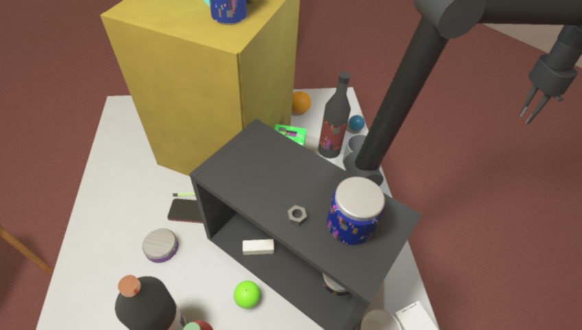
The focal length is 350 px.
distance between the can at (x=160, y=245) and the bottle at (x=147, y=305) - 32.4 centimeters
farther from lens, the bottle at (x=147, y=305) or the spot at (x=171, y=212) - the spot at (x=171, y=212)
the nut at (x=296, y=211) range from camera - 67.4 centimeters
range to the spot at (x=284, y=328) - 81.6 centimeters
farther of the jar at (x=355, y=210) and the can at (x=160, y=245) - the can
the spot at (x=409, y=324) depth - 76.7 centimeters
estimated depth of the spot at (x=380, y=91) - 271.1 centimeters
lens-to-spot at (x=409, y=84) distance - 70.1 centimeters
